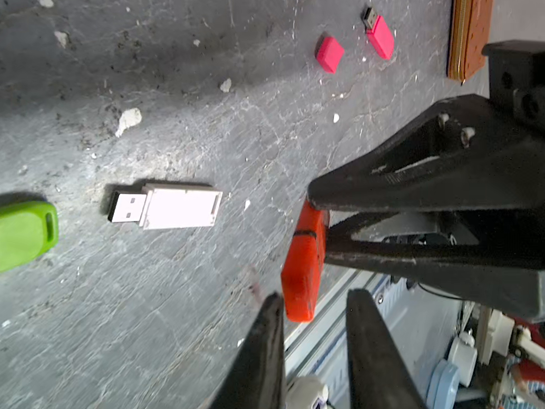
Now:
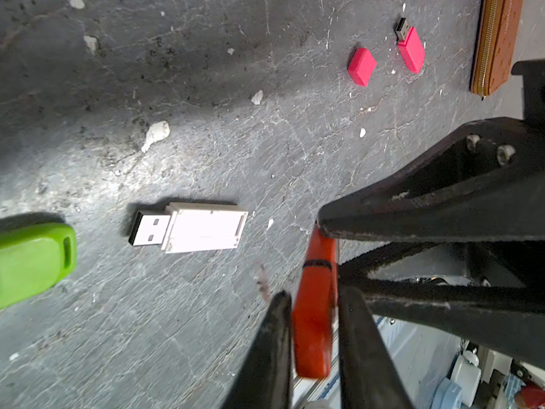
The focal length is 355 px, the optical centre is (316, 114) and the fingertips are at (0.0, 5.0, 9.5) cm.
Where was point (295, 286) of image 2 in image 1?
[282, 257]
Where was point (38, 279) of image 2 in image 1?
[23, 250]
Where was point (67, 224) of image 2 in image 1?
[49, 202]
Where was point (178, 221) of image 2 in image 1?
[154, 199]
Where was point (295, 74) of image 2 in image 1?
[263, 63]
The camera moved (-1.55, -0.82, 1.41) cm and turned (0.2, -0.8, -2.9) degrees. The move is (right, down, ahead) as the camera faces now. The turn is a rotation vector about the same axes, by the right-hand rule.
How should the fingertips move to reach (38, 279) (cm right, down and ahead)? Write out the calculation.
In image 1: (23, 250)
Lens distortion: small
Without the rotation = (23, 250) rotated by (-0.2, 0.8, 2.9) degrees = (24, 235)
Parallax in y = 235 - 279 = -44 px
Pixels from centre = 235 - 114 = 121 px
Depth = (focal length * move down - pixels from centre * move ahead) / parallax = (355 * (-0.82) - 121 * 1.41) / (-44) = (-291.1 - 170.61) / (-44) = -461.71 / (-44) = 10.5 cm
Right of the camera ≈ -8.3 cm
Down from the camera ≈ 4.6 cm
Offset = (right, down, depth) - fingertips = (-8.3, 4.6, 10.5) - (0.0, 5.0, 9.5) = (-8.3, -0.4, 1.0) cm
Is that point where the fingertips would close? no
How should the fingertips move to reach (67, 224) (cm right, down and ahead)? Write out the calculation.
In image 1: (49, 202)
Lens distortion: small
Without the rotation = (49, 202) rotated by (-0.2, 0.8, 2.9) degrees = (52, 189)
Parallax in y = 189 - 224 = -35 px
Pixels from centre = 189 - 114 = 75 px
Depth = (focal length * move down - pixels from centre * move ahead) / parallax = (355 * (-0.82) - 75 * 1.41) / (-35) = (-291.1 - 105.75) / (-35) = -396.85 / (-35) = 11.3 cm
Right of the camera ≈ -7.9 cm
Down from the camera ≈ 3.3 cm
Offset = (right, down, depth) - fingertips = (-7.9, 3.3, 11.3) - (0.0, 5.0, 9.5) = (-7.9, -1.7, 1.8) cm
Is that point where the fingertips would close? no
